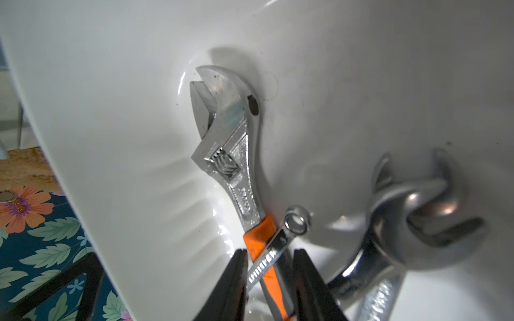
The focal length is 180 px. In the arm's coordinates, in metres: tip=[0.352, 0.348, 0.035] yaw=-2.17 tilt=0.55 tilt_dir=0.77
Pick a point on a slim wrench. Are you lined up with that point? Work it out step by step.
Slim wrench: pixel (278, 245)
Going straight down, the gripper lands at: (265, 253)
Offset right in the image ≈ 0.005 m
Offset up in the image ≈ 0.005 m
Image right, in the arm's axes = (cos(yaw), sin(yaw)) = (cos(-2.17), sin(-2.17)) = (-0.564, -0.826)
Image up, in the arm's axes = (-sin(yaw), cos(yaw)) = (0.826, -0.564)
Move = offset right * image right + offset up * image up = 0.005 * (-0.564, -0.826) + 0.005 * (0.826, -0.564) = (0.001, -0.007) m
Target = tip + move = (0.352, 0.348) + (0.001, -0.007) = (0.353, 0.341) m
Distance to move = sqrt(0.001^2 + (-0.007)^2) = 0.007 m
Lined up (within 0.02 m)? 0.007 < 0.02, so yes
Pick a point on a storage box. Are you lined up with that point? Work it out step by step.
Storage box: pixel (111, 111)
Going straight down, the gripper lands at: (265, 253)
Offset right in the image ≈ -0.074 m
Offset up in the image ≈ 0.069 m
Image right, in the arm's axes = (cos(yaw), sin(yaw)) = (cos(-2.17), sin(-2.17)) = (-0.564, -0.826)
Image up, in the arm's axes = (-sin(yaw), cos(yaw)) = (0.826, -0.564)
Move = offset right * image right + offset up * image up = -0.074 * (-0.564, -0.826) + 0.069 * (0.826, -0.564) = (0.099, 0.022) m
Target = tip + move = (0.352, 0.348) + (0.099, 0.022) = (0.451, 0.370) m
Distance to move = sqrt(0.099^2 + 0.022^2) = 0.101 m
Lined up (within 0.02 m)? 0.101 >= 0.02, so no
